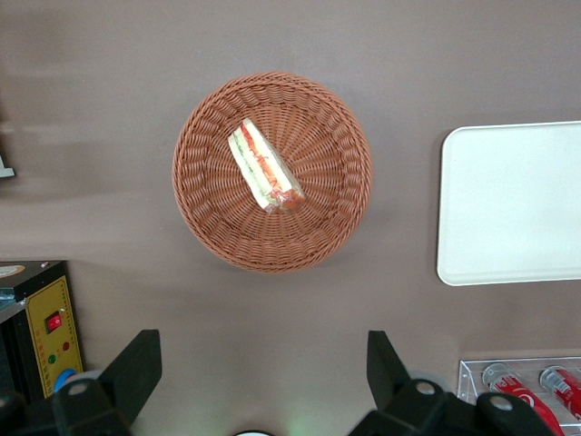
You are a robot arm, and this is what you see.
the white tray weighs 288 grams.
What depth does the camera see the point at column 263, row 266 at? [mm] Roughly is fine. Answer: 551mm
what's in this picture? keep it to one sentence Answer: a wrapped sandwich sits in a round woven basket on a grey surface, with a white tray, red cans in a clear holder and a black and yellow device around it, and black gripper jaws at the bottom.
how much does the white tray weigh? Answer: the white tray weighs 288 grams.
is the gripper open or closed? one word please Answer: open
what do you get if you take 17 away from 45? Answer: you get 28.
